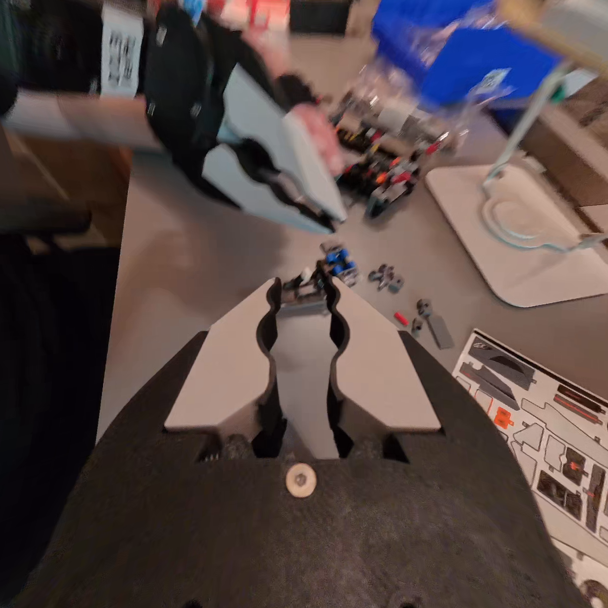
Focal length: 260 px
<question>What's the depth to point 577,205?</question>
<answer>36.9 centimeters</answer>
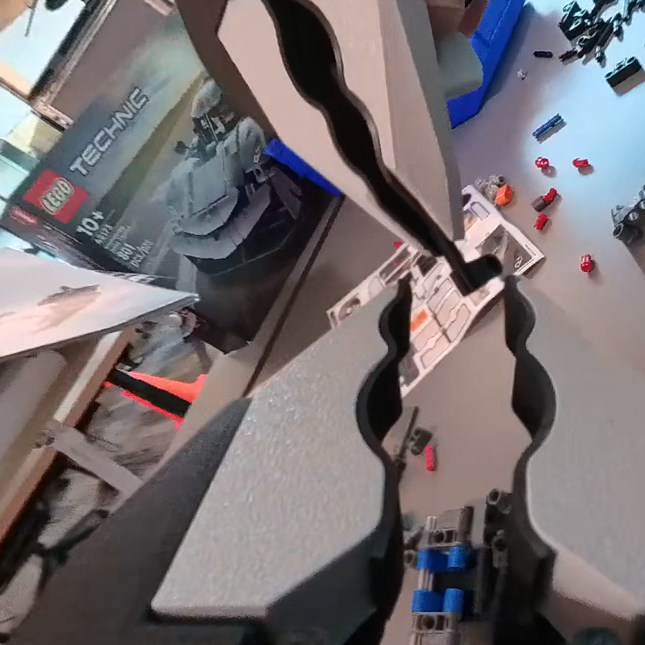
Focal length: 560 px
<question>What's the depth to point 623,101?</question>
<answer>32.8 centimeters</answer>
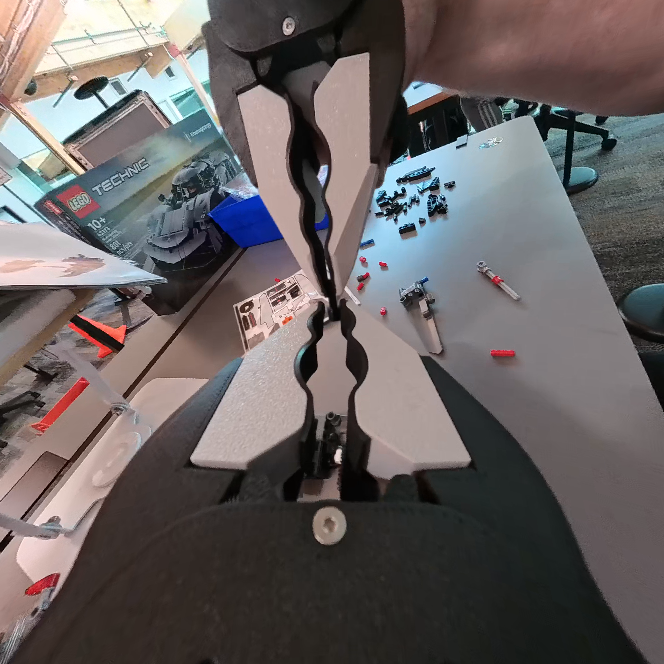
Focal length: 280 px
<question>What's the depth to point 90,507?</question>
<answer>29.4 centimeters</answer>
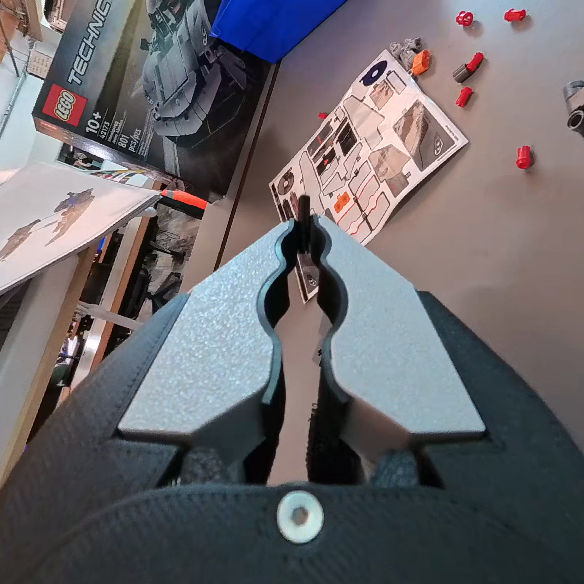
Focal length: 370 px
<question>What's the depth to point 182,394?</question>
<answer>7.2 centimeters</answer>
